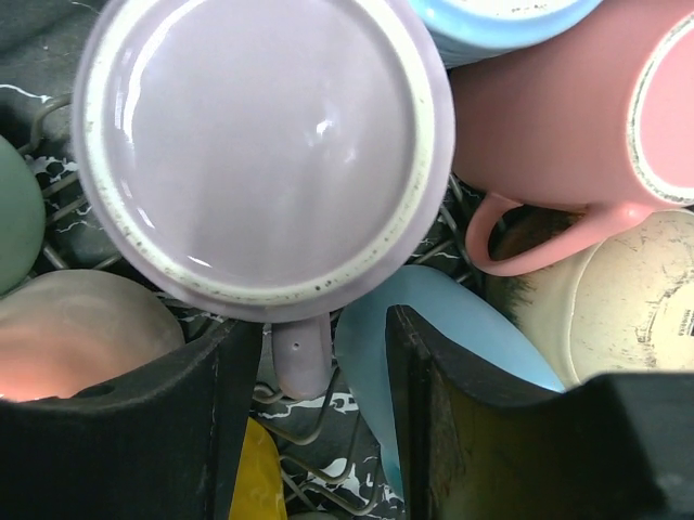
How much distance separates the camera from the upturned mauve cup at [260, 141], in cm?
10.4 cm

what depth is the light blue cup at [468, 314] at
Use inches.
6.7 in

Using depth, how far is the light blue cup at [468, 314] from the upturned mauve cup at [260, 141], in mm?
109 mm

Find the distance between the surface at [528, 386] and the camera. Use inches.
2.9 in

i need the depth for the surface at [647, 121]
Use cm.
12.1 cm

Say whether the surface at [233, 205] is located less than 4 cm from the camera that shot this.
no

